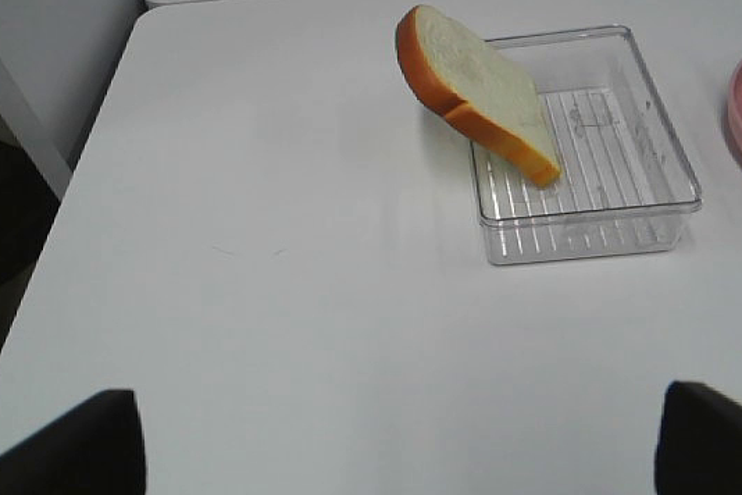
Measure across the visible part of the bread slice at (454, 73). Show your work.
Actual size: about 13.8 cm
Edges: (396, 31), (555, 146)
Size in the image = sqrt((555 - 396)^2 + (146 - 31)^2) = 196 px
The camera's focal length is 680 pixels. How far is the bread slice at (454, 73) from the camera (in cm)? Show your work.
Depth = focal length * actual size / size in the image = 680 * 13.8 / 196 = 47.9 cm
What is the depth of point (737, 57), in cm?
56.3
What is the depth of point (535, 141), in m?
0.468
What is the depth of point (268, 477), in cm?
36.8
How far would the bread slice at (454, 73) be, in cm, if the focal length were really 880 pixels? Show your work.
Depth = focal length * actual size / size in the image = 880 * 13.8 / 196 = 62.0 cm
